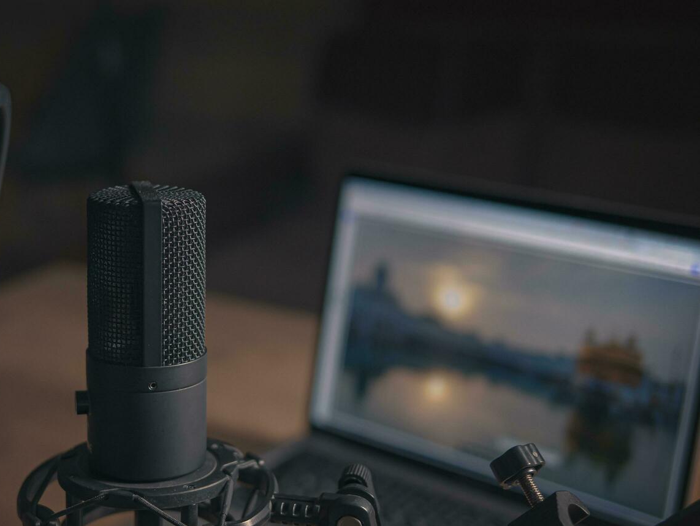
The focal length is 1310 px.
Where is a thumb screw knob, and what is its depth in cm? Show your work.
Location: (520, 470)
Endpoints: (510, 449), (537, 503)
Size in the image = sqrt((537 - 510)^2 + (503 - 449)^2) = 60 px
Real size ≈ 2.7 cm
Distance from the camera = focal length * real size / size in the image = 1310 * 2.7 / 60 = 59.0 cm
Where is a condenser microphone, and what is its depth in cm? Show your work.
Location: (145, 332)
Endpoints: (145, 479), (148, 182)
Size in the image = sqrt((148 - 145)^2 + (479 - 182)^2) = 297 px
Real size ≈ 12.7 cm
Distance from the camera = focal length * real size / size in the image = 1310 * 12.7 / 297 = 56.0 cm
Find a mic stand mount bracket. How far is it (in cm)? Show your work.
Location: (149, 514)
Endpoints: (20, 518), (268, 506)
Size in the image = sqrt((268 - 20)^2 + (518 - 506)^2) = 248 px
Real size ≈ 10.6 cm
Distance from the camera = focal length * real size / size in the image = 1310 * 10.6 / 248 = 56.0 cm
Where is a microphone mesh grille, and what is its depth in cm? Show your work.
Location: (183, 274)
Endpoints: (183, 189), (183, 362)
Size in the image = 362 - 189 = 173 px
Real size ≈ 7.3 cm
Distance from the camera = focal length * real size / size in the image = 1310 * 7.3 / 173 = 55.3 cm
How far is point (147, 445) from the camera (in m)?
0.564
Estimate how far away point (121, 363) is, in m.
0.561
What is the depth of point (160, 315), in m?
0.550
